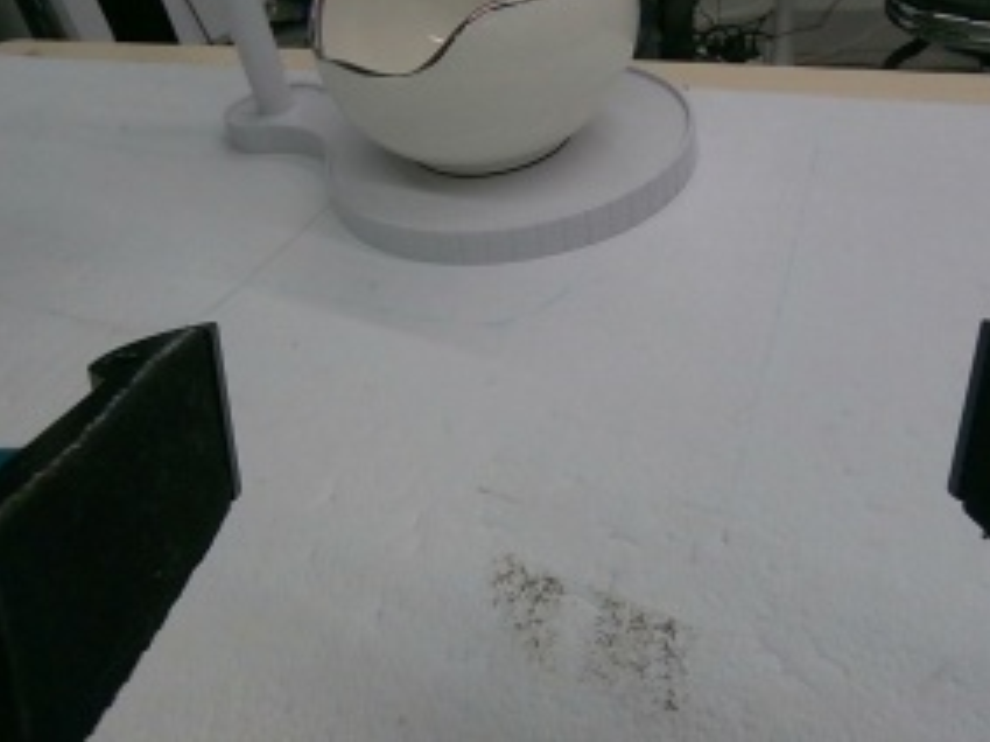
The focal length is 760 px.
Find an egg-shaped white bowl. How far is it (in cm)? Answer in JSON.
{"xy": [477, 19], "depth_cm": 25.2}
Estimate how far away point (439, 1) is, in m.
0.346
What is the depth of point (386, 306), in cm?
28.2
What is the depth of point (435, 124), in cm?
28.0
